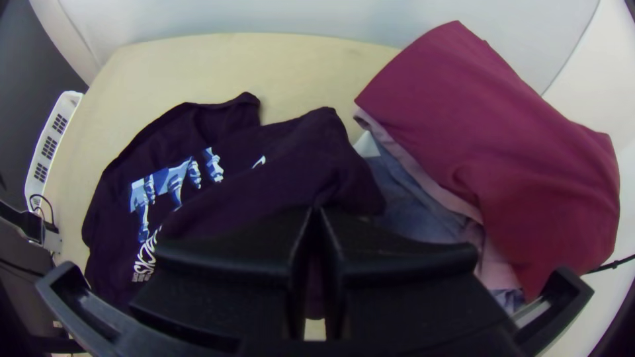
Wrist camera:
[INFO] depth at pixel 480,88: 14.5 cm.
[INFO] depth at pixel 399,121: 19.4 cm.
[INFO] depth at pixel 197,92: 39.2 cm.
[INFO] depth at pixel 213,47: 45.5 cm.
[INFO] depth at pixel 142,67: 46.4 cm.
